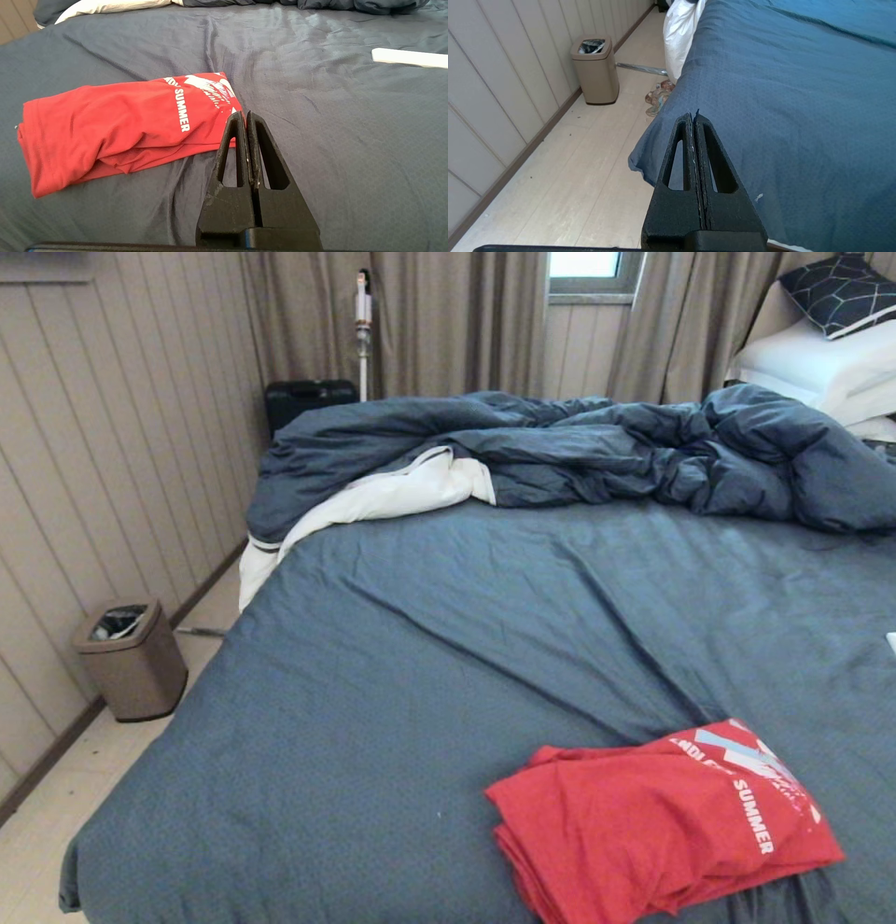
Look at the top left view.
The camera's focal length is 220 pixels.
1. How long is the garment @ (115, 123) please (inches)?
11.6
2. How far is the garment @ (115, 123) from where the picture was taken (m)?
0.288
